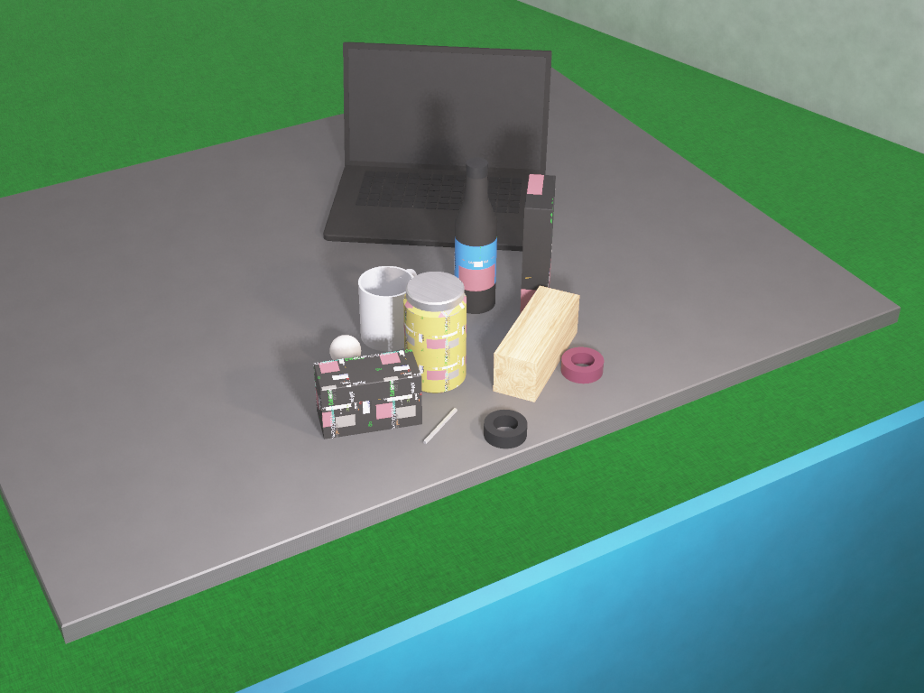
Estimate the true distance between the mug at x=383, y=307 and the ball at x=345, y=347. (Unit: centimetres) Digits only.

8

How far does the camera sit from point x=2, y=139? (Unit: centimetres) Digits only.

434

Is it the mug at x=383, y=307 or point x=454, y=198 that's closer to the camera?

mug at x=383, y=307

Which is nearest the camera out of the ball at x=345, y=347 and point x=392, y=79?

ball at x=345, y=347

How far is point x=573, y=382 from where the picture was taken? (Unit: centimetres) Digits only.

182

Say how far point x=454, y=198 is from point x=392, y=79. (Unit: centimetres) Digits only.

22

Point x=763, y=438 closer than point x=520, y=139? Return a boolean.

False

How far is point x=141, y=544 from where the picture was taken? (Unit: centimetres) Digits only.

157

